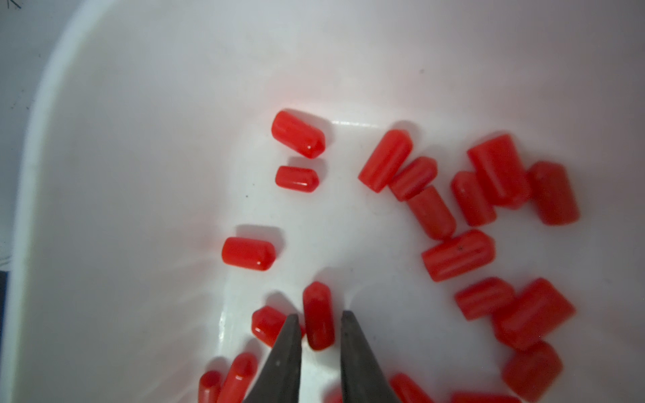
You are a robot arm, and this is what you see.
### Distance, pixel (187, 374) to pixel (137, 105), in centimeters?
About 10.9cm

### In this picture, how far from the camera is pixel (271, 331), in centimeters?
About 10.1cm

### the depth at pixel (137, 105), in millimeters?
About 61mm

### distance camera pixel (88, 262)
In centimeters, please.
About 6.2cm

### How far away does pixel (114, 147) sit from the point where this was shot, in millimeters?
About 61mm

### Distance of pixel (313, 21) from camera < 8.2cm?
Yep

